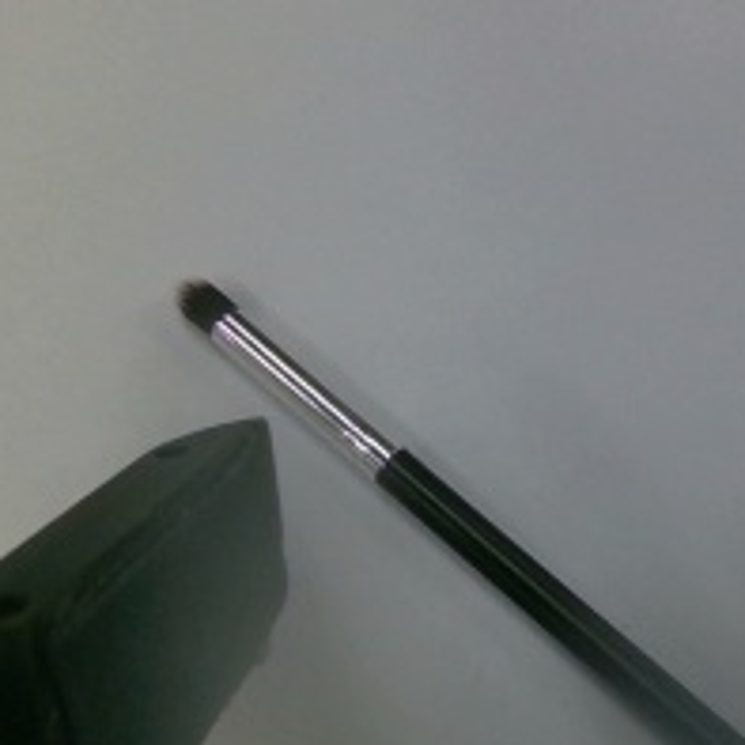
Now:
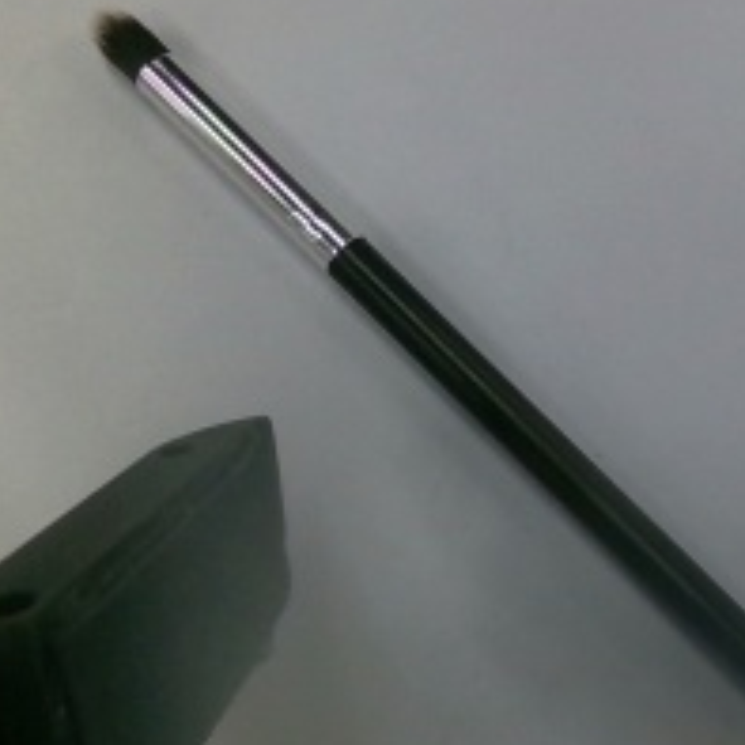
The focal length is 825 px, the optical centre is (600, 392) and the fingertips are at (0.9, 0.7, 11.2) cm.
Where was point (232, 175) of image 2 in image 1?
[290, 404]
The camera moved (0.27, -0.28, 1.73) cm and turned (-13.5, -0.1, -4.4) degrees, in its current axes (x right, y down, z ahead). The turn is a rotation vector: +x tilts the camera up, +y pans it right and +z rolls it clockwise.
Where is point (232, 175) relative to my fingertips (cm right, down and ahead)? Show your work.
Same point in image 1: (290, 404)
Lens distortion: small
Without the rotation = (290, 404) rotated by (13.5, 0.1, 4.4) degrees = (291, 182)
Parallax in x = 291 - 232 = 59 px
Pixels from centre = 291 - 600 = -309 px
Depth = (focal length * move right - pixels from centre * move ahead) / parallax = (825 * 0.27 - (-309) * 1.73) / 59 = (222.75 - (-534.57)) / 59 = 757.32 / 59 = 12.8 cm
Right of the camera = (x - centre x) * depth / focal length = (232 - 600) * 12.8 / 825 = -5.7 cm
Down from the camera = (y - centre y) * depth / focal length = (175 - 392) * 12.8 / 825 = -3.4 cm
Offset = (right, down, depth) - fingertips = (-5.7, -3.4, 12.8) - (0.9, 0.7, 11.2) = (-6.6, -4.1, 1.6) cm
Between the fingers? no
